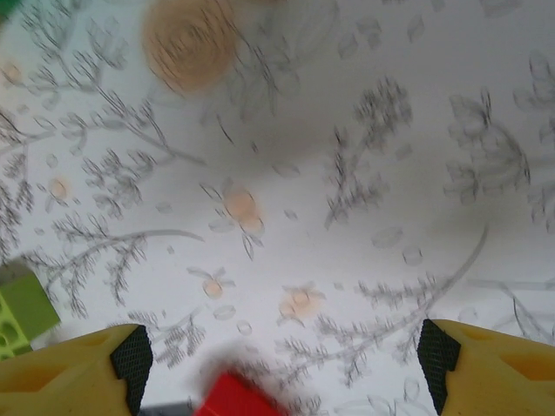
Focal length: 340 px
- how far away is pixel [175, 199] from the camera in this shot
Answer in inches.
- About 5.7 inches
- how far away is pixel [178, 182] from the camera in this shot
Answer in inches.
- About 5.6 inches
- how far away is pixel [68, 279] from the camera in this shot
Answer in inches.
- About 6.9 inches
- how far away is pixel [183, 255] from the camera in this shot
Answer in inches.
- About 6.0 inches
